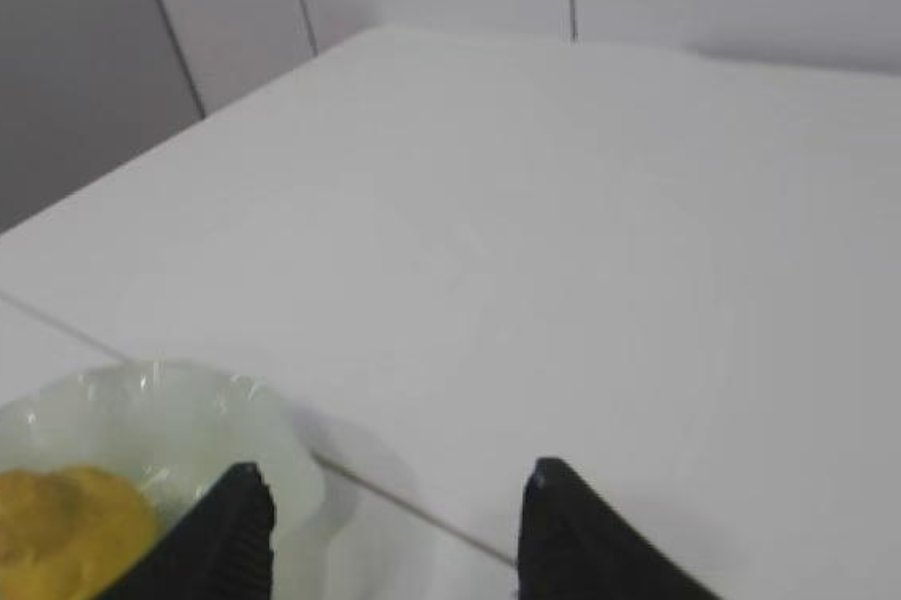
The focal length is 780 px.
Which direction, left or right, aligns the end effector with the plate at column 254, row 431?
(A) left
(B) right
(A)
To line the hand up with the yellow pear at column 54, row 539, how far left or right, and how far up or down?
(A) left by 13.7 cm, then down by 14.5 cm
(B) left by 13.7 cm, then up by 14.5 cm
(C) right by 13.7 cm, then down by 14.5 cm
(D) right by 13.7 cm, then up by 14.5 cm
(A)
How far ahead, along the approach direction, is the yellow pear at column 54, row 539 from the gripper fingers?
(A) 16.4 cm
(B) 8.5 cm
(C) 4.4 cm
(A)
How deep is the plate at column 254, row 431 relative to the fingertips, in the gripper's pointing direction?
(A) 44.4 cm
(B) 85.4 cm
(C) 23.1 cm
(C)
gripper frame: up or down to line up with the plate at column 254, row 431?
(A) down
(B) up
(A)
